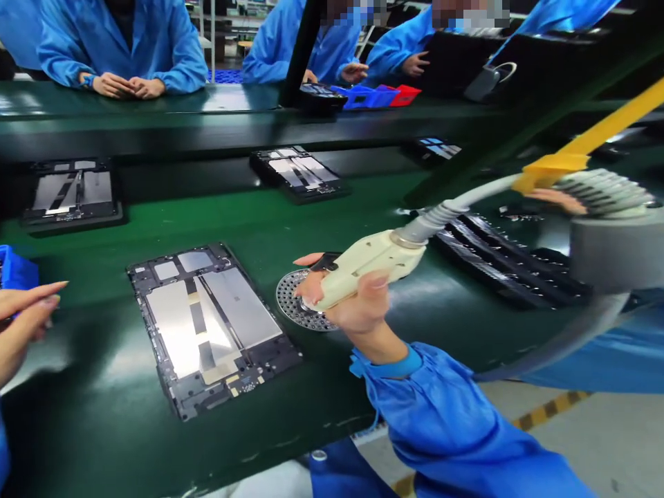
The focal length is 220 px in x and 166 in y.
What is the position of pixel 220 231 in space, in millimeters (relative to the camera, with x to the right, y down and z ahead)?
(-188, -43, 352)

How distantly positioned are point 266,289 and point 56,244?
35.1 cm

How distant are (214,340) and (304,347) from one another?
0.12m

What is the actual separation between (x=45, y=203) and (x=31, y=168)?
16.0cm

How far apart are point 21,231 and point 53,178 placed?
0.569 ft

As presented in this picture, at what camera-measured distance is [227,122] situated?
0.74 m

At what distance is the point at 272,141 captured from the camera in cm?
84.4

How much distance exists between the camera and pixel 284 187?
498mm

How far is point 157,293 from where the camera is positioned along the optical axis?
0.745ft

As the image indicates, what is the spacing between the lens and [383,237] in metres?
0.17

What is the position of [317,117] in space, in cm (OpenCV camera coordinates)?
(-5.3, -63.8, 85.4)

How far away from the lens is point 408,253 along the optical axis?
6.83 inches

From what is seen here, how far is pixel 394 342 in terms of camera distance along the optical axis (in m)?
0.25

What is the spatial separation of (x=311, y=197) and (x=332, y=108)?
63.1 cm

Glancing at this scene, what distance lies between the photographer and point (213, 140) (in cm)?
75.8

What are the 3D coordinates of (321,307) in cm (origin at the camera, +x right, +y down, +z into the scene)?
(-1.1, 8.1, 24.6)

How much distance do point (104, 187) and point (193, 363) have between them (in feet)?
1.45

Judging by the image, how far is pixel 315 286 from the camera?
238 millimetres
